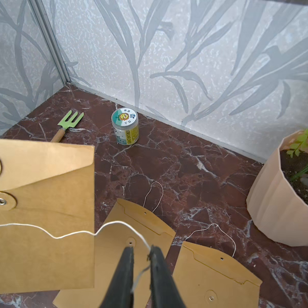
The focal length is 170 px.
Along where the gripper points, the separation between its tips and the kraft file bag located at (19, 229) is 0.070m.
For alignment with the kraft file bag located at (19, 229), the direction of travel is left.
